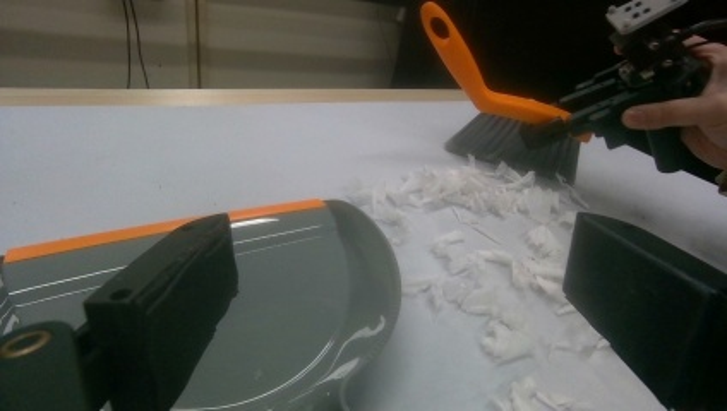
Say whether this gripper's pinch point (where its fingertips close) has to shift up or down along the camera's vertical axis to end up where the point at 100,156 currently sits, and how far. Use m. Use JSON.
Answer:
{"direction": "up", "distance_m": 0.044}

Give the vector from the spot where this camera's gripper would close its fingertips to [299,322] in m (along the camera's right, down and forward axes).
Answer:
(-0.043, 0.053, 0.077)

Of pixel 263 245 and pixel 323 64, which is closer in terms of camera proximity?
pixel 263 245

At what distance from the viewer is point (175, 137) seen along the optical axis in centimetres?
31.5

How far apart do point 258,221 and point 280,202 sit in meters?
0.033

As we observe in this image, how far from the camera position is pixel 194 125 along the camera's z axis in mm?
337

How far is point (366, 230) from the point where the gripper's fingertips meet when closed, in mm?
118

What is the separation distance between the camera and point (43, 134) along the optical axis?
0.913 ft

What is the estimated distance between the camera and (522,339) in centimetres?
21.2

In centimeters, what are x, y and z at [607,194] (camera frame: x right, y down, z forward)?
(26.9, -1.3, 40.7)

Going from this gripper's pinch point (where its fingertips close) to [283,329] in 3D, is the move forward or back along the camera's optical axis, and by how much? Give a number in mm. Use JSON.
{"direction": "forward", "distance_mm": 71}

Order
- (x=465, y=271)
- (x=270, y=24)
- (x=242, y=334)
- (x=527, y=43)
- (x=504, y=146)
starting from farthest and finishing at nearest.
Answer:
(x=270, y=24) → (x=527, y=43) → (x=504, y=146) → (x=465, y=271) → (x=242, y=334)

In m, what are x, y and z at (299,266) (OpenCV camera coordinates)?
(-0.038, 0.036, 0.221)

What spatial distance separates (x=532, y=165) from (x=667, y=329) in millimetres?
377

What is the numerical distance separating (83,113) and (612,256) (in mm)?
384

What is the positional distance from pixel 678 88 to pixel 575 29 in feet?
3.180

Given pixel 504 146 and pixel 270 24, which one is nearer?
pixel 504 146

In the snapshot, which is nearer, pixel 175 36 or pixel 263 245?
pixel 263 245

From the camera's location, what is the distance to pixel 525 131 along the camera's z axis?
0.369 metres

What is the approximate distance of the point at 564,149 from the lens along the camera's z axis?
1.488ft

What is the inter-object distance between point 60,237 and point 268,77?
1.430 meters

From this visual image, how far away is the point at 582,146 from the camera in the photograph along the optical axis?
1.721 ft

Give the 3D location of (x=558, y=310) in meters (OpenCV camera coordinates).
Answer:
(0.125, 0.068, 0.238)

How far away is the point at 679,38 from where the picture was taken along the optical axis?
28.9 centimetres

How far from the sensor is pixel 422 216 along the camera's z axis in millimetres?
295

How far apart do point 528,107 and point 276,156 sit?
0.802ft

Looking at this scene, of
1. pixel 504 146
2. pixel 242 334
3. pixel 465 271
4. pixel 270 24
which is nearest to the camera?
pixel 242 334
